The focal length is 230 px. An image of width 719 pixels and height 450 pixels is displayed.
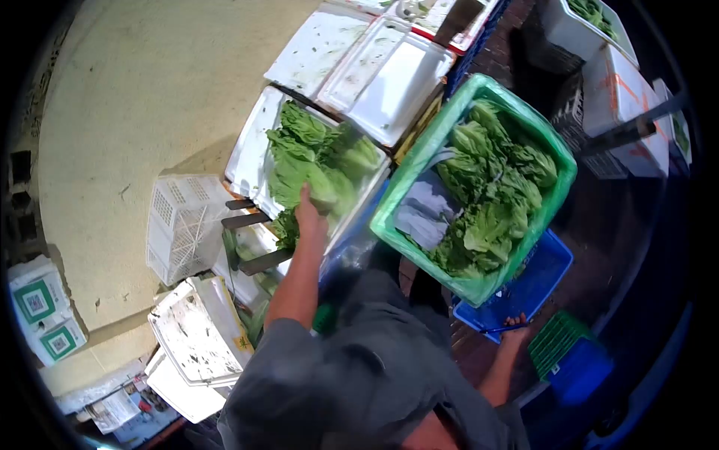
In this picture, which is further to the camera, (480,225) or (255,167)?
(255,167)

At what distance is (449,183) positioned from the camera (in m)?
0.623

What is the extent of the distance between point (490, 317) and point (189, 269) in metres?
1.645

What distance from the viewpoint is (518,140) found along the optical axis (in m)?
0.568

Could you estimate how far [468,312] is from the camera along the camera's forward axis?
1.010 meters

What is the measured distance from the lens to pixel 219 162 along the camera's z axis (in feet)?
2.864

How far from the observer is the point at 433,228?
704mm

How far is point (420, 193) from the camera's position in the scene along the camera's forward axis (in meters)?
0.682

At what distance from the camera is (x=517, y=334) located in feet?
1.556

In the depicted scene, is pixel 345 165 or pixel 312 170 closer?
pixel 312 170

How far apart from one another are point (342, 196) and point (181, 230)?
629 mm

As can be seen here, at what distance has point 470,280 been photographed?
0.622 m

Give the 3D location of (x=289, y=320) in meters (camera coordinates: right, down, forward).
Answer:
(-0.103, 0.165, 0.329)

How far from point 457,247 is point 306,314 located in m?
0.467

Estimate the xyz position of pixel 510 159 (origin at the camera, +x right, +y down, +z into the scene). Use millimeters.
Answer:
(504, -185, 599)

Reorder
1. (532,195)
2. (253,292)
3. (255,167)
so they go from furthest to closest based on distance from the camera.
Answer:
(253,292) > (255,167) > (532,195)

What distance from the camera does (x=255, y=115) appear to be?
31.84 inches

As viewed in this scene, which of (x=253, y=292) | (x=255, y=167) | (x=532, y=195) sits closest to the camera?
(x=532, y=195)

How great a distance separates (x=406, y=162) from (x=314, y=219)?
0.326 metres

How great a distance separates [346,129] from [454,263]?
543 mm

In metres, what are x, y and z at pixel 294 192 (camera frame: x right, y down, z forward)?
(-0.151, -0.062, 0.571)

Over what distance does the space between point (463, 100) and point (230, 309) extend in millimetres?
1052
